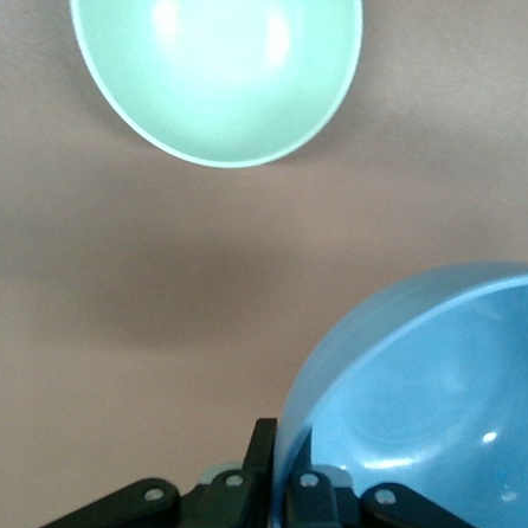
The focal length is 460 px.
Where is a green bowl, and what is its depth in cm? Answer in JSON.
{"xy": [227, 83], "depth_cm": 26.8}
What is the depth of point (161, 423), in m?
0.371
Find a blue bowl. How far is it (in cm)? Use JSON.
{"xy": [506, 390], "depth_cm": 19.8}
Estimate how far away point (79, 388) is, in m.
0.344
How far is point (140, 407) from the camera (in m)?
0.362
